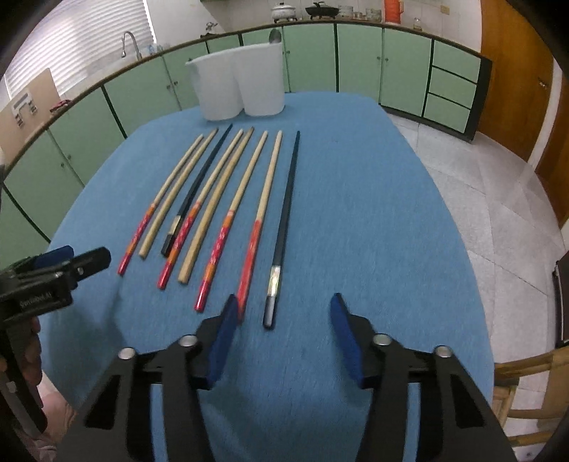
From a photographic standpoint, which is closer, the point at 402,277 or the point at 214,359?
the point at 214,359

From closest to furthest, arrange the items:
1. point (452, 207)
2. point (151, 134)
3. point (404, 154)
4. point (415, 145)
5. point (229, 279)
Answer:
point (229, 279) → point (404, 154) → point (151, 134) → point (452, 207) → point (415, 145)

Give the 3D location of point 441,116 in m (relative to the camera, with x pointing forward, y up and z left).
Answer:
(1.149, 0.970, -1.218)

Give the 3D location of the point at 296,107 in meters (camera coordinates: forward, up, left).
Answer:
(0.321, 0.228, -0.021)

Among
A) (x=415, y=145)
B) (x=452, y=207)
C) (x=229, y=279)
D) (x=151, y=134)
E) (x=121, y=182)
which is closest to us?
(x=229, y=279)

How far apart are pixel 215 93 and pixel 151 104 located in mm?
1380

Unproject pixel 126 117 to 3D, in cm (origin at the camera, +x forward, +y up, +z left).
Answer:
(99.7, 83.5, 106.2)

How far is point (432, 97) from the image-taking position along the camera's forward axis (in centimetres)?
108.3

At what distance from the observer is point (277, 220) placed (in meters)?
0.17

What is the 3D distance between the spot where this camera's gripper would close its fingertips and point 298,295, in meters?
0.01

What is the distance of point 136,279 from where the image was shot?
0.16 metres

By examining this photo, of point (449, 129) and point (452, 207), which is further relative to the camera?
point (449, 129)

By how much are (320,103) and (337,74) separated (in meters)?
1.58

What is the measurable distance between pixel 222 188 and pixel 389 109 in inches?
71.52

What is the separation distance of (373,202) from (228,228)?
124mm

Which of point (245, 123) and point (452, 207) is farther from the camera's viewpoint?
point (452, 207)

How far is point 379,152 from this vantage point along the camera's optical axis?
22.2cm

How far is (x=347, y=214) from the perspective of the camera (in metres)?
0.17

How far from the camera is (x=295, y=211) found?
0.585 ft

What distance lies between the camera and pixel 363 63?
1178mm

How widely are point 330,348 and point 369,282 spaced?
5.0 centimetres

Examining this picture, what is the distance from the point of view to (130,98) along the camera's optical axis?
0.94 m

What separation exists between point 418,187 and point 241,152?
0.658ft

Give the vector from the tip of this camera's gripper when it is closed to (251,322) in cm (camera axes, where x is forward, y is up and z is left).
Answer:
(-0.1, -1.4, 2.2)

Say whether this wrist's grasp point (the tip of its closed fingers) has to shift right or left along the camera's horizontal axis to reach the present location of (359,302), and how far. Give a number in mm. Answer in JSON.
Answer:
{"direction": "right", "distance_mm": 46}

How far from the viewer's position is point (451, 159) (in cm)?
102.7

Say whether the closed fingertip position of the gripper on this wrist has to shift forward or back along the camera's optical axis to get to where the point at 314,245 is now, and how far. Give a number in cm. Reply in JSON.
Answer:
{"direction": "forward", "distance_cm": 2.8}
